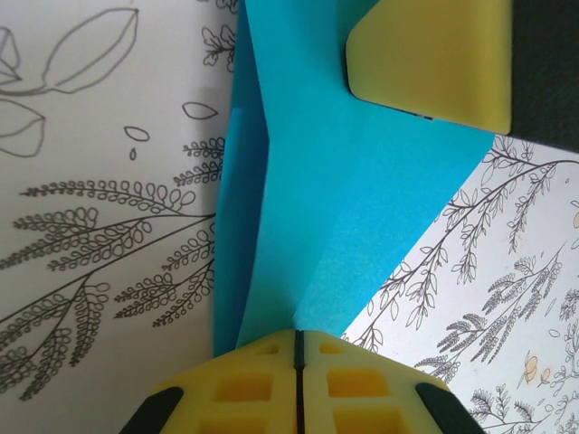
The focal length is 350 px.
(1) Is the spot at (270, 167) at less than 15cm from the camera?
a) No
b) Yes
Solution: b
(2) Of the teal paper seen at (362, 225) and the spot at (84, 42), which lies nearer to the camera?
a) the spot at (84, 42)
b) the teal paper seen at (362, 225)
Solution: a
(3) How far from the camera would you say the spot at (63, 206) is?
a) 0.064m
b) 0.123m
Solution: a
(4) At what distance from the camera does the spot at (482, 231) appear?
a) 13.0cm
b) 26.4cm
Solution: a
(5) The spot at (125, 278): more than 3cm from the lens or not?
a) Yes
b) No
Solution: a
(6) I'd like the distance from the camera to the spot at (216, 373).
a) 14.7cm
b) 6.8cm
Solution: b
